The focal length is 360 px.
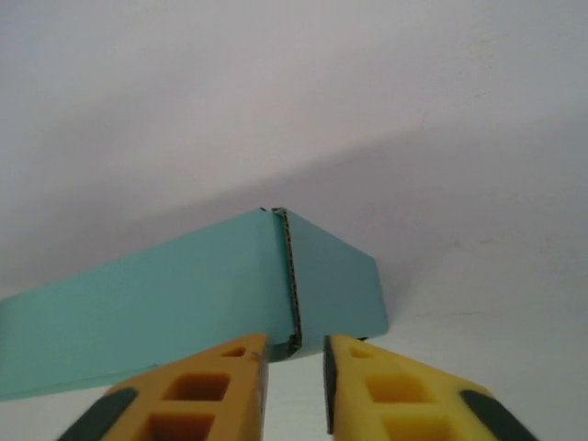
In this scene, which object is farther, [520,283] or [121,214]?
[121,214]

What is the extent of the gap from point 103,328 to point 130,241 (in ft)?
0.558

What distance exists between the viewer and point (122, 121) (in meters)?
0.333

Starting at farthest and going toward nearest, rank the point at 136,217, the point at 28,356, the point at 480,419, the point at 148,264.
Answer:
the point at 136,217, the point at 28,356, the point at 148,264, the point at 480,419

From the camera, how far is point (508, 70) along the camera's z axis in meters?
0.187

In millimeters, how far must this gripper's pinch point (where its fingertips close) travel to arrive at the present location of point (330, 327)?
28

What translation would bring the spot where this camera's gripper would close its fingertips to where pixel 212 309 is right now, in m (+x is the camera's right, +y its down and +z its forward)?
(-0.027, -0.008, 0.017)

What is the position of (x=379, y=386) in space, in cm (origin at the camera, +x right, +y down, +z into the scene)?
(1.7, 3.3, 7.2)

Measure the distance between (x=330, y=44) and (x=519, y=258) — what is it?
0.178 meters

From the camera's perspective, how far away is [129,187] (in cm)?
30.6

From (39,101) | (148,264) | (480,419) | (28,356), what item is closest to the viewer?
(480,419)

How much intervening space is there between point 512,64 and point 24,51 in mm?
577

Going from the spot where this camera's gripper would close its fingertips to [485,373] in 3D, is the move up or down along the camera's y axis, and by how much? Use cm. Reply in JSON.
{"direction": "down", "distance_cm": 3.3}

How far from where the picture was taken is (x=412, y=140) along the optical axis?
7.96 inches

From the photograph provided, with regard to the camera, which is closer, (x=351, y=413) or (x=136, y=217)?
(x=351, y=413)

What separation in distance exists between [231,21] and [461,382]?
314 millimetres

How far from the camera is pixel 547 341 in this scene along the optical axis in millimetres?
153

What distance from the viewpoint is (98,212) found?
31.7 centimetres

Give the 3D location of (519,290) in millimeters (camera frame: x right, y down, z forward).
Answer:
(102, 32, 162)

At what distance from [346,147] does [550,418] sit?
0.536 ft

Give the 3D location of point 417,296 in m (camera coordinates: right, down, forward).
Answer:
(0.061, 0.039, 0.181)

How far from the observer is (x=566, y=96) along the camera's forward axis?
17.2cm

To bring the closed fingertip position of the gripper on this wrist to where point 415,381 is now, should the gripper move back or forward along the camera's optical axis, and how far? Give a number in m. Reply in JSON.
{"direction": "back", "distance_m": 0.023}

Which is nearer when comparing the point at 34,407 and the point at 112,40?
the point at 34,407

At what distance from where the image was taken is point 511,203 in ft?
0.564

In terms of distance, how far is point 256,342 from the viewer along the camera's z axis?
8.6 centimetres

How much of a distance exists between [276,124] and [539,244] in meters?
0.171
